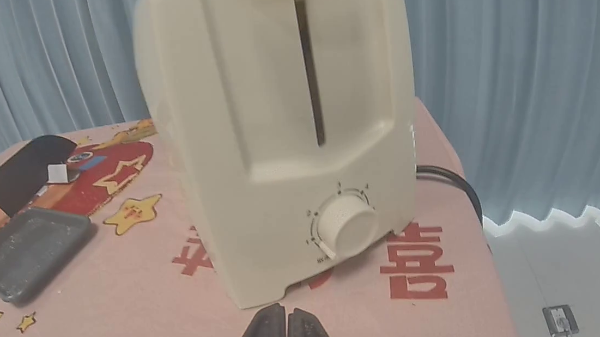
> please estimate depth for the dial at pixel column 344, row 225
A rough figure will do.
I'd say 129 millimetres.
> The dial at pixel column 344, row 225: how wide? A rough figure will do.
I'd estimate 31 millimetres.
